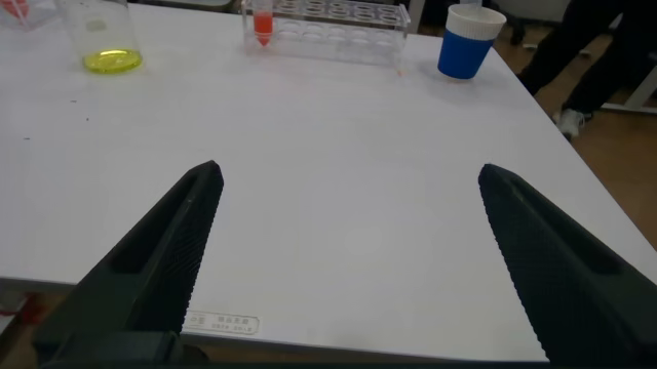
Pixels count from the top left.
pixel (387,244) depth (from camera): 28cm
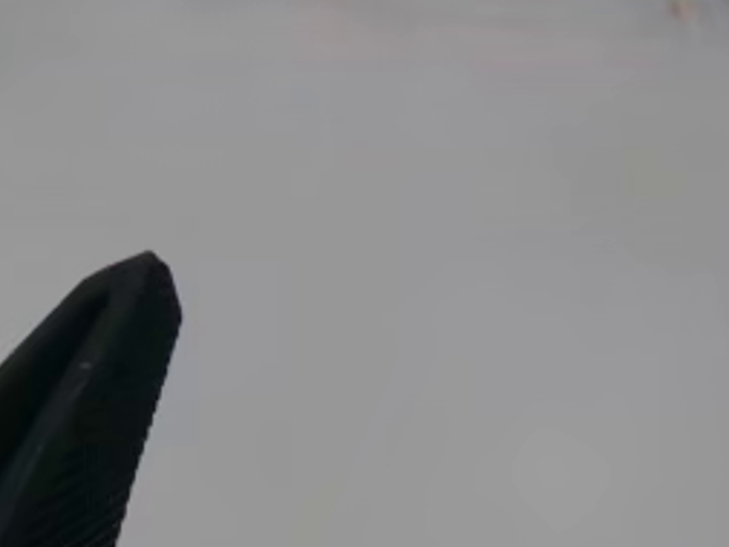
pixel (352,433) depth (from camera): 28cm
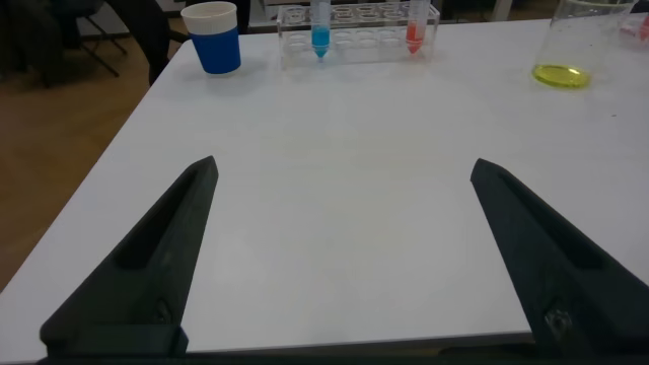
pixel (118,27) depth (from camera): 269cm
